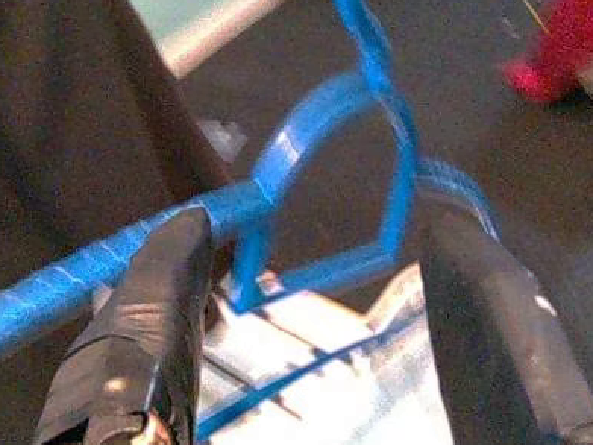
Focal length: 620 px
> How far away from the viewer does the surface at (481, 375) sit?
77 millimetres
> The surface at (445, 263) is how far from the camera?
95 millimetres
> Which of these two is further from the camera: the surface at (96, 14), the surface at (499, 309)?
the surface at (96, 14)
